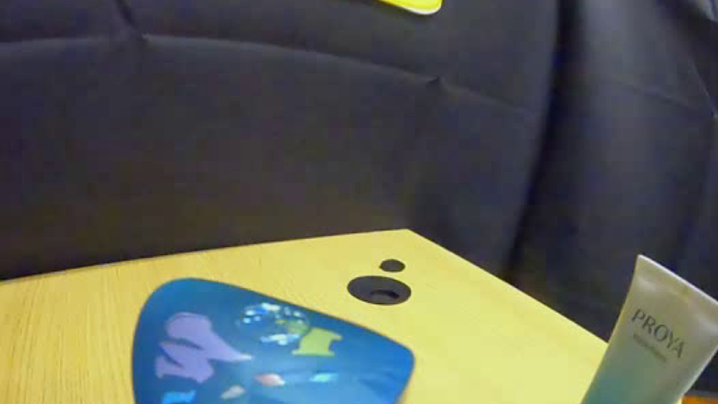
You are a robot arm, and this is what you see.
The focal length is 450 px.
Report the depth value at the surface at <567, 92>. 61.9 cm
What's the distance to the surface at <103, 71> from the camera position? 29.7 cm
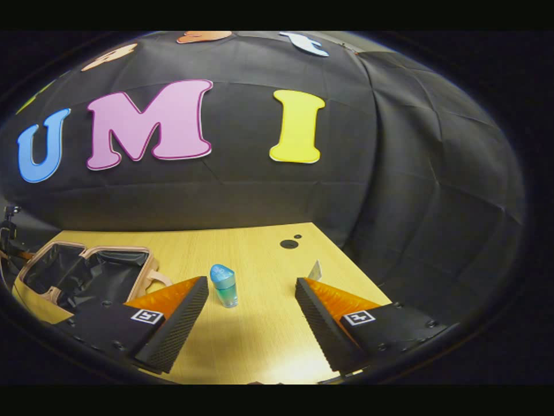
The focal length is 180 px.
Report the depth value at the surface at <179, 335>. 5.6 cm
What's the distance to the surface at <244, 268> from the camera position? 38.7 cm
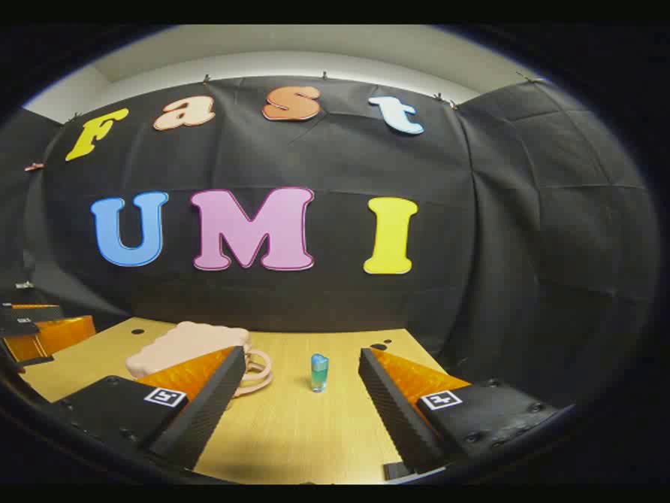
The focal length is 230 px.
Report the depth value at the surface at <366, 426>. 31.1 cm
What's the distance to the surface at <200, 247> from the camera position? 60.2 cm
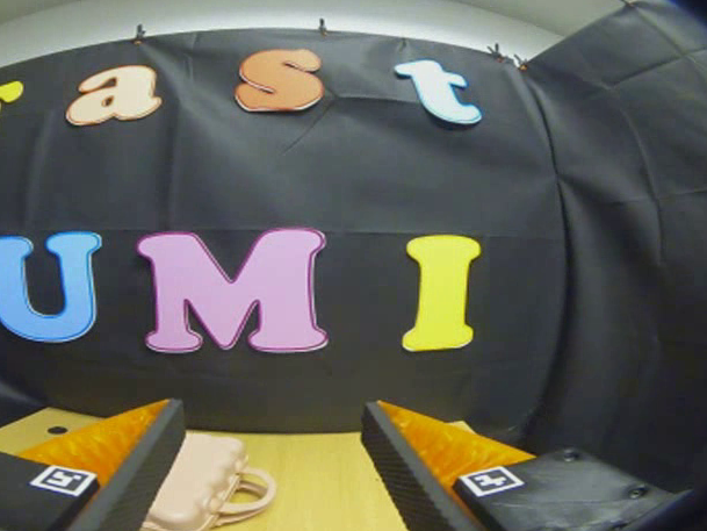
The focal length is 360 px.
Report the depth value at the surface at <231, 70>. 60.6 cm
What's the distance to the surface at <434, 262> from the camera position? 70.4 cm
